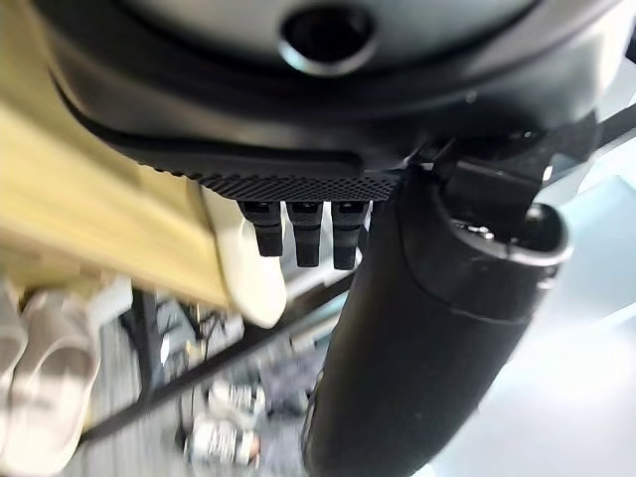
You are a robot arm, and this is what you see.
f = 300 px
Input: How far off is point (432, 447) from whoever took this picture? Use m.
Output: 0.077 m
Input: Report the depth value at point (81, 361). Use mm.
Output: 426 mm
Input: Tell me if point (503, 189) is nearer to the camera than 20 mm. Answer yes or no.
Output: no
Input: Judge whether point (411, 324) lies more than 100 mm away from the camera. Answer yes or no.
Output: no
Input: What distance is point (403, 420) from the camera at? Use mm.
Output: 73 mm
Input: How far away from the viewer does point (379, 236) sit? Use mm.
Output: 62 mm
